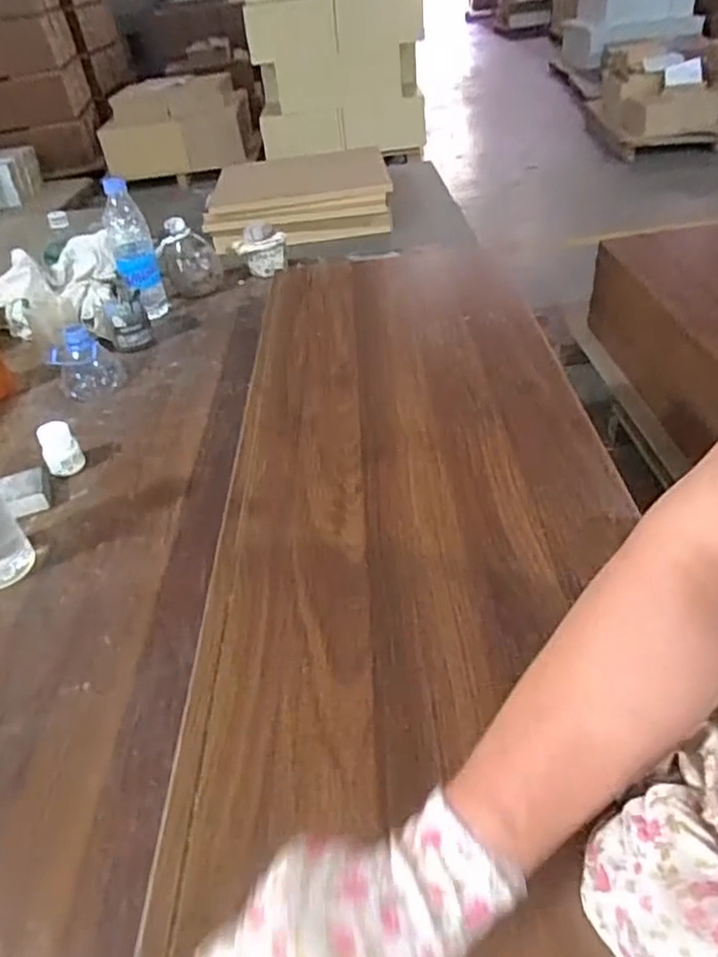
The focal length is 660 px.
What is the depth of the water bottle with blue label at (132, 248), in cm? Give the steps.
Endpoints: (111, 176), (153, 320)
Actual size ~ 24.2 cm
Apparent size = sqrt((153 - 111)**2 + (320 - 176)**2) = 150 px
Distance from the camera = focal length * actual size / apparent size = 660 * 24.2 / 150 = 106.5 cm
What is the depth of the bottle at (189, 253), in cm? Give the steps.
Endpoints: (167, 219), (208, 295)
Actual size ~ 15.1 cm
Apparent size = sqrt((208 - 167)**2 + (295 - 219)**2) = 86 px
Distance from the camera = focal length * actual size / apparent size = 660 * 15.1 / 86 = 115.9 cm
